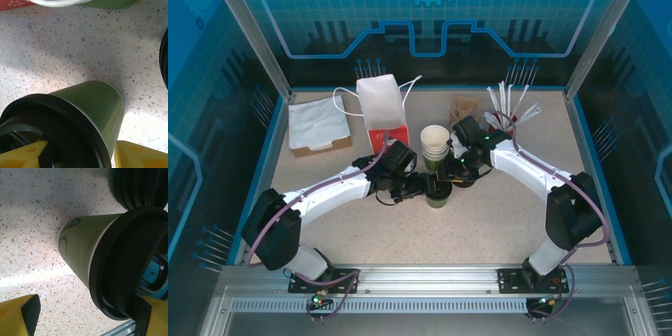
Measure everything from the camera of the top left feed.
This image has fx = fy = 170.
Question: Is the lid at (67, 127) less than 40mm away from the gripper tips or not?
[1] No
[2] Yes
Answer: [2]

